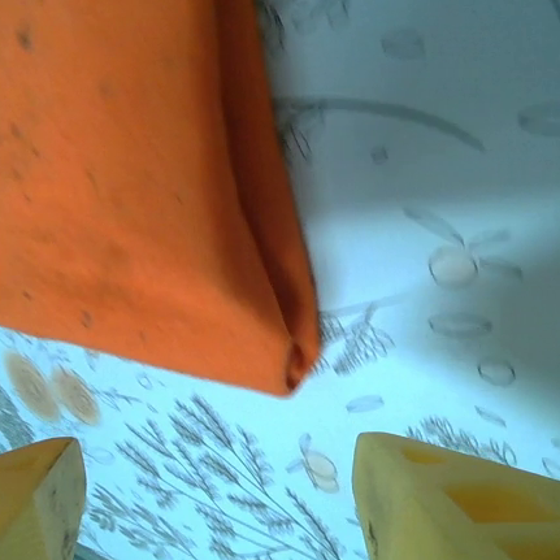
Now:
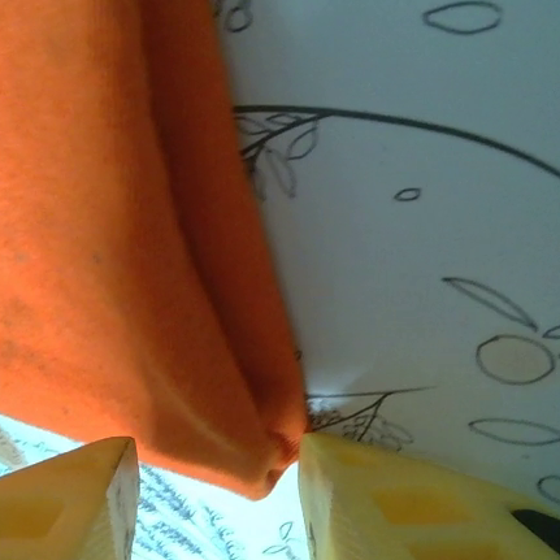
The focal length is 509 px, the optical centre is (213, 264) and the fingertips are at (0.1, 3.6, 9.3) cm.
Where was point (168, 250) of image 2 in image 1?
[225, 201]
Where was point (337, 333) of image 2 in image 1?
[338, 259]
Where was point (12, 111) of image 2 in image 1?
[133, 104]
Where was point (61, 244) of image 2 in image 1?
[153, 201]
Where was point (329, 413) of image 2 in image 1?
[333, 325]
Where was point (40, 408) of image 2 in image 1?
[123, 337]
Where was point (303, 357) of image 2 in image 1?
[316, 282]
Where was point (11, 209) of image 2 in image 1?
[121, 176]
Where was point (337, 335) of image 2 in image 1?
[338, 261]
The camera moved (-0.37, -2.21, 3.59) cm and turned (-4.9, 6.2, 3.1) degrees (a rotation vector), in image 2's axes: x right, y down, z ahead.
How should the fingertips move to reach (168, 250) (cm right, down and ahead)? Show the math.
Same point in image 1: (225, 201)
Lens distortion: small
Corrected for the turn = (225, 201) rotated by (4.9, -6.2, -3.1) degrees = (165, 157)
Parallax in y = 157 - 250 = -93 px
Pixels from centre = 157 - 264 = -107 px
Depth = (focal length · move down - pixels from centre · move ahead) / parallax = (509 · (-2.21) - (-107) · 3.59) / (-93) = (-1124.89 - (-384.13)) / (-93) = -740.76 / (-93) = 8.0 cm
Right of the camera = (x - centre x) · depth / focal length = (168 - 213) · 8.0 / 509 = -0.7 cm
Down from the camera = (y - centre y) · depth / focal length = (250 - 264) · 8.0 / 509 = -0.2 cm
Offset = (right, down, depth) - fingertips = (-0.7, -0.2, 8.0) - (0.1, 3.6, 9.3) = (-0.8, -3.8, -1.3) cm
Is that point where the fingertips would close? no
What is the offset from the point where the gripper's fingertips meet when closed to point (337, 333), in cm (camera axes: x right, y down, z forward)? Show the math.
Same point in image 1: (338, 259)
Lens distortion: small
Corrected for the turn = (338, 259) rotated by (4.9, -6.2, -3.1) degrees = (280, 211)
Parallax in y = 211 - 333 = -122 px
Pixels from centre = 211 - 264 = -53 px
Depth = (focal length · move down - pixels from centre · move ahead) / parallax = (509 · (-2.21) - (-53) · 3.59) / (-122) = (-1124.89 - (-190.27)) / (-122) = -934.62 / (-122) = 7.7 cm
Right of the camera = (x - centre x) · depth / focal length = (337 - 213) · 7.7 / 509 = 1.9 cm
Down from the camera = (y - centre y) · depth / focal length = (333 - 264) · 7.7 / 509 = 1.0 cm
Offset = (right, down, depth) - fingertips = (1.9, 1.0, 7.7) - (0.1, 3.6, 9.3) = (1.8, -2.6, -1.6) cm
Is that point where the fingertips would close? no
